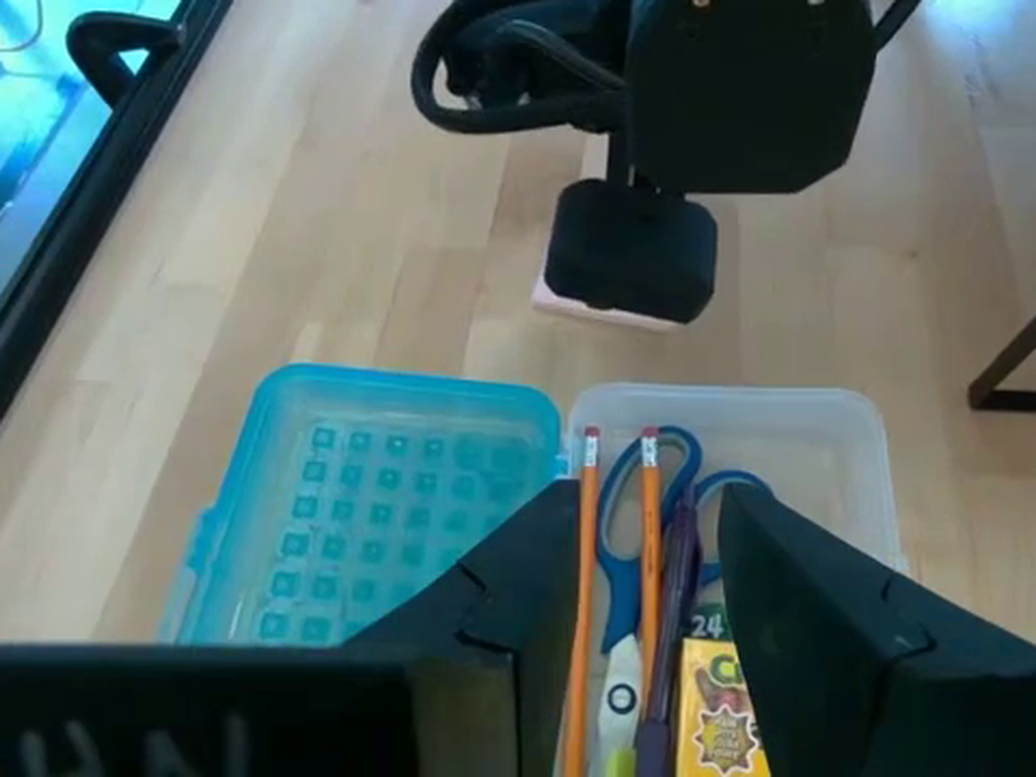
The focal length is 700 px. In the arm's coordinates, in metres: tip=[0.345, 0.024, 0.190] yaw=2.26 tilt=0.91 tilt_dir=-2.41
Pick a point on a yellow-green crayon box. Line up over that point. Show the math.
Yellow-green crayon box: at (715, 702)
Spot straight below the gripper: (648, 700)
Error right in the image ≈ 0.023 m
Error up in the image ≈ -0.003 m
Image right, in the arm's axes = (cos(yaw), sin(yaw)) = (cos(2.26), sin(2.26)) = (-0.636, 0.772)
Image up, in the arm's axes = (-sin(yaw), cos(yaw)) = (-0.772, -0.636)
Move = error right * image right + error up * image up = 0.023 * (-0.636, 0.772) + (-0.003) * (-0.772, -0.636) = (-0.012, 0.020) m
Goal = tip + move = (0.345, 0.024) + (-0.012, 0.020) = (0.333, 0.044) m
Length of the move = sqrt((-0.012)^2 + 0.020^2) = 0.023 m
Lined up before moving (within 0.02 m)? 0.023 >= 0.02, so no
